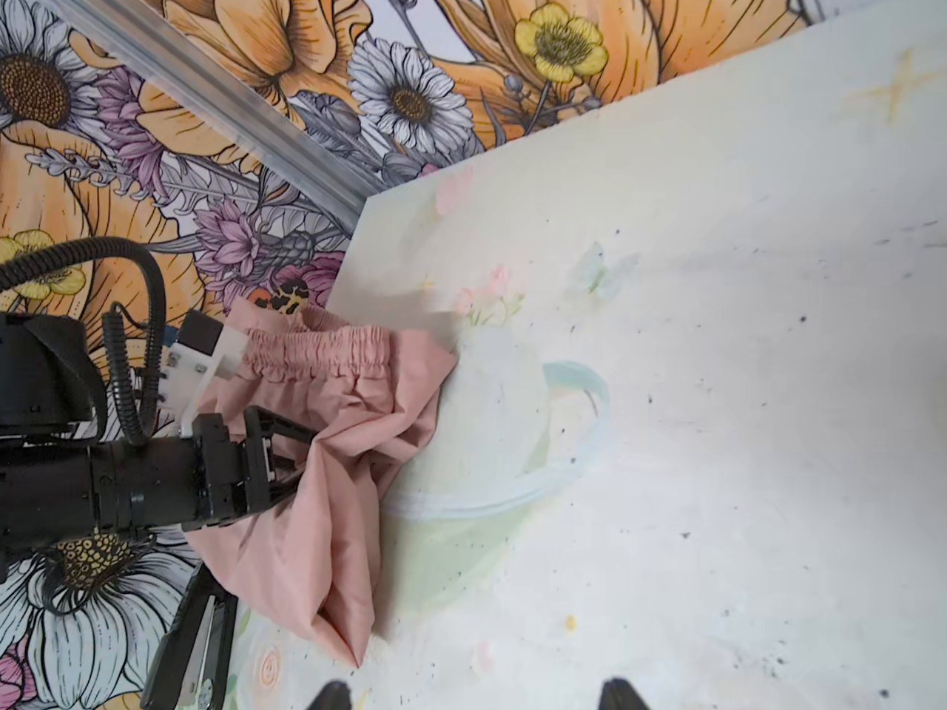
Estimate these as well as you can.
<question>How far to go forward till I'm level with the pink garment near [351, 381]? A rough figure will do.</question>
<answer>Approx. 29 cm.</answer>
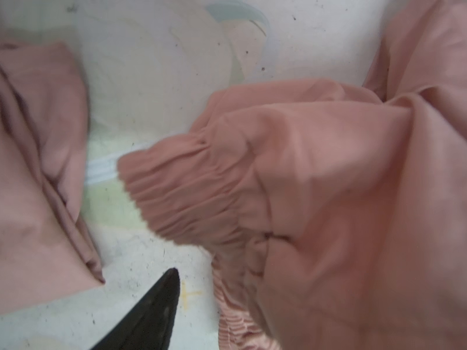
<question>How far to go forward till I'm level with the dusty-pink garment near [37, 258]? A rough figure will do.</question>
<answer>Approx. 4 cm.</answer>
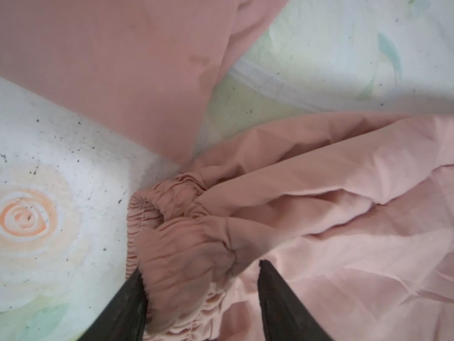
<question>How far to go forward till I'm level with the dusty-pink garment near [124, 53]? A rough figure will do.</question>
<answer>Approx. 6 cm.</answer>
